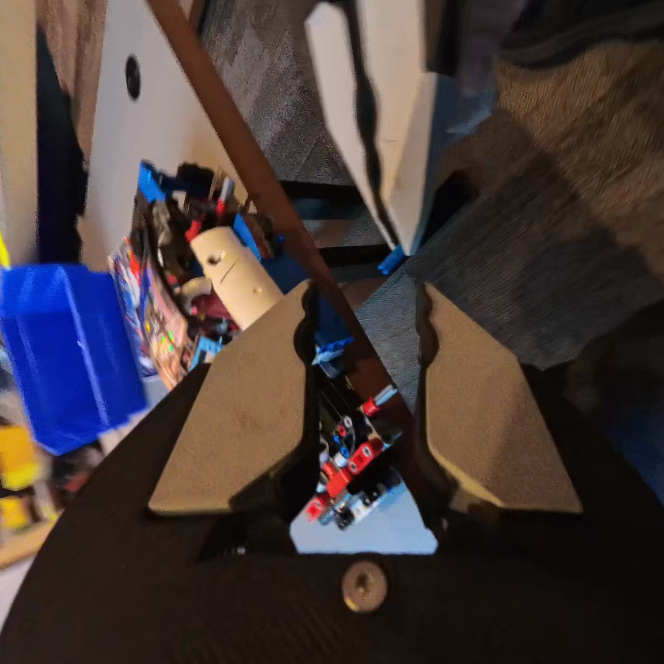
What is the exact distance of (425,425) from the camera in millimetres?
76

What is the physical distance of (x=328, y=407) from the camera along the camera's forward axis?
20.7 cm

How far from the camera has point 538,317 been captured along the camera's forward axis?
762 millimetres

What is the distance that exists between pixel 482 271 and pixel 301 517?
2.322 feet

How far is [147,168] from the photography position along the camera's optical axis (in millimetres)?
249

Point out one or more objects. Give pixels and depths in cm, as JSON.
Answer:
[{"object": "blue bin", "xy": [63, 354], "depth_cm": 70.7}]

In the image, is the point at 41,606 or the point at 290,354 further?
the point at 290,354

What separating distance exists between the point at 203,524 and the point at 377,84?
141mm

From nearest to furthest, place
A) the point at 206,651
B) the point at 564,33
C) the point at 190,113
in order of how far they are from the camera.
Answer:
the point at 206,651 < the point at 190,113 < the point at 564,33

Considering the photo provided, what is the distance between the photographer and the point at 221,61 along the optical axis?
4.512 ft

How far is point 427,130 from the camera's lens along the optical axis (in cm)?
12.5

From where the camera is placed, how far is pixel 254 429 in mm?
79

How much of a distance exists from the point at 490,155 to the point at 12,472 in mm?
2200

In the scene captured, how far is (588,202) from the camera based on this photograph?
651mm

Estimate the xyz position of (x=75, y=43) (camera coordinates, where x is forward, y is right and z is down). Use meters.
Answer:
(2.291, -1.449, -1.662)

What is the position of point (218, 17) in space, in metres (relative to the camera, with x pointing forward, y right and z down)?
(1.333, -0.385, -1.095)

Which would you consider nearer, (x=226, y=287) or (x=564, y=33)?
(x=226, y=287)

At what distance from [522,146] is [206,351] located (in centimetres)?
77.9
